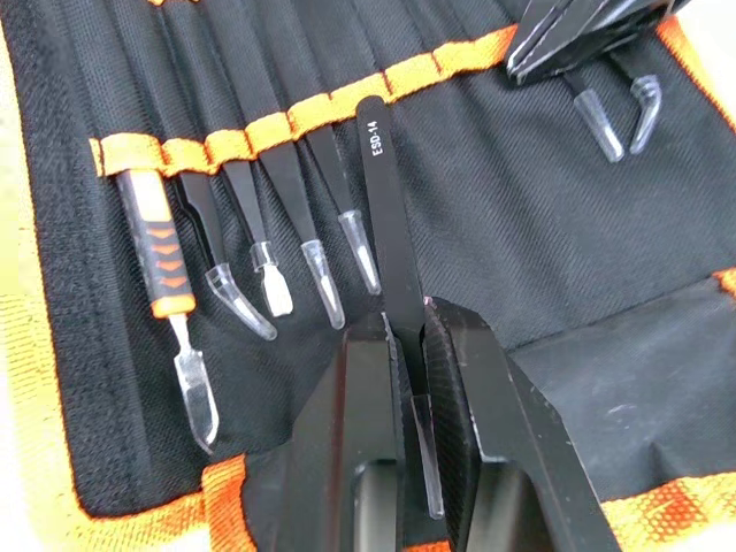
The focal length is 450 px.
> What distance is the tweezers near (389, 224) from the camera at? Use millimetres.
The tweezers near (389, 224) sits about 114 millimetres away.
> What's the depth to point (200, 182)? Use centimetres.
13.2 centimetres or so.
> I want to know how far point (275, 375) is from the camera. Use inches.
Its depth is about 4.9 inches.
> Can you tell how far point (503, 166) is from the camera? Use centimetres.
Approximately 13.3 centimetres.
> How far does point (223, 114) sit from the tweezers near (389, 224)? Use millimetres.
That's roughly 71 millimetres.
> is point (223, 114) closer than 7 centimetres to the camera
No
